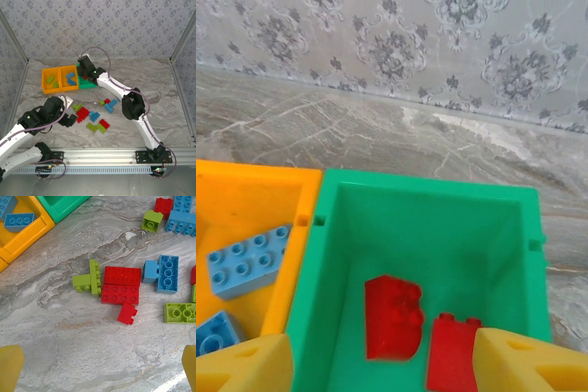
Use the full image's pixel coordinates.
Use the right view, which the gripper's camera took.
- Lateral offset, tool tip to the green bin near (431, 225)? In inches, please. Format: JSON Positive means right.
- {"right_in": 1.3}
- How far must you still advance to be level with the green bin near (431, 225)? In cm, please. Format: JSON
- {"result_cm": 12.5}
